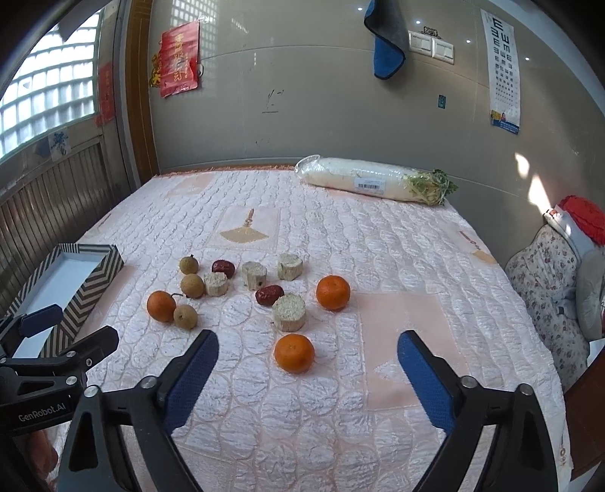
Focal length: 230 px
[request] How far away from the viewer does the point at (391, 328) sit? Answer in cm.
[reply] 21.1 cm from the camera.
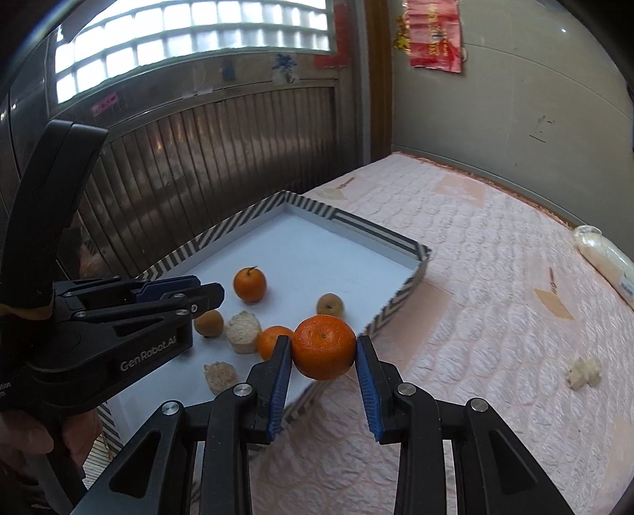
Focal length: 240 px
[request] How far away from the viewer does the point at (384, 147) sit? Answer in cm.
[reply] 69.7 cm from the camera.
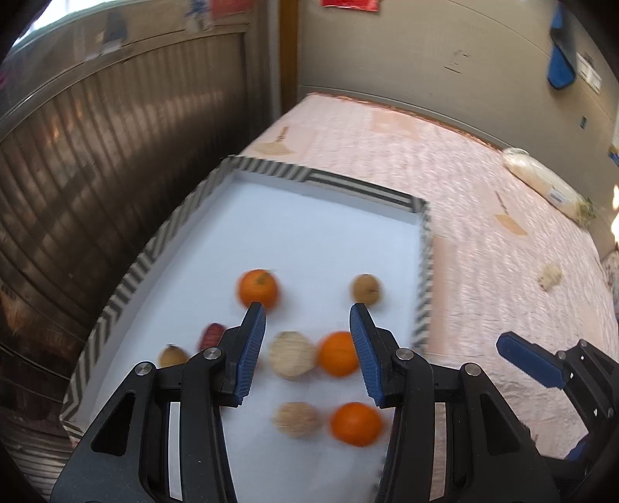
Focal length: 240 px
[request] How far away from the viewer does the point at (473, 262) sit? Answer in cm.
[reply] 21.6 cm from the camera.
